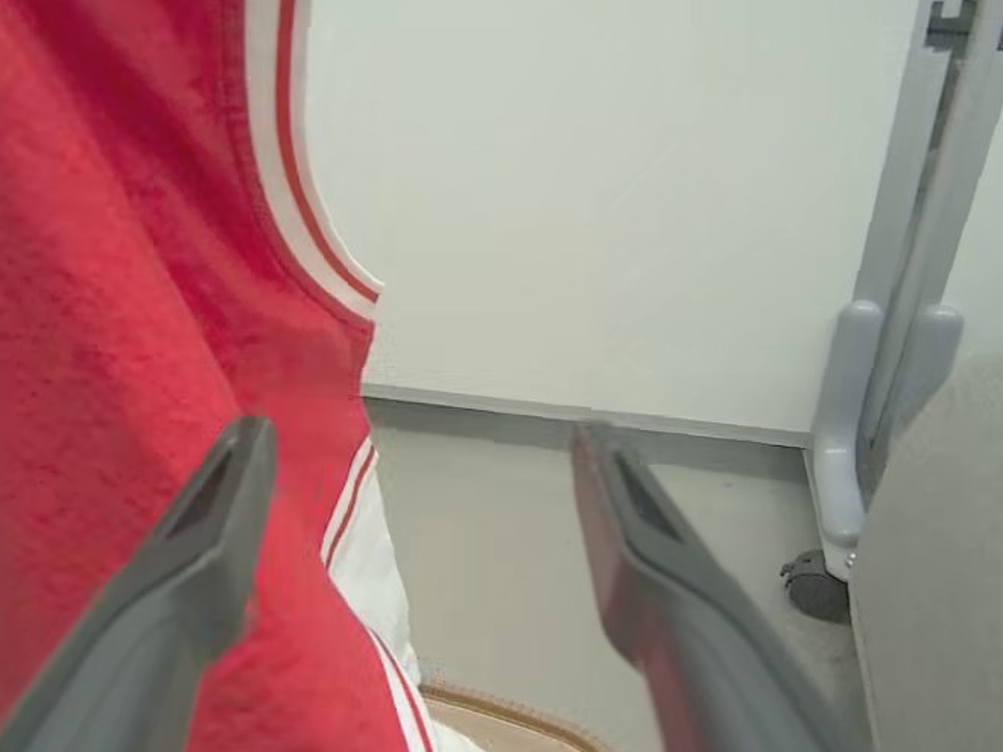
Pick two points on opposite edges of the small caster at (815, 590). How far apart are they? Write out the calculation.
True size ≈ 6.6 cm
Edges: (793, 560), (840, 622)
Size in the image = √((840 - 793)² + (622 - 560)²) = 78 px
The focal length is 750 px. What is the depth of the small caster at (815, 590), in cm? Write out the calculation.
Distance from the camera = focal length × true size / size in the image = 750 × 6.6 / 78 = 63.5 cm
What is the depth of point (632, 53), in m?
0.68
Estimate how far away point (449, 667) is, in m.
0.67
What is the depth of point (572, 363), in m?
0.85
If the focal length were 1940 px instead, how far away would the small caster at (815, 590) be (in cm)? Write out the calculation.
Distance from the camera = focal length × true size / size in the image = 1940 × 6.6 / 78 = 164.2 cm
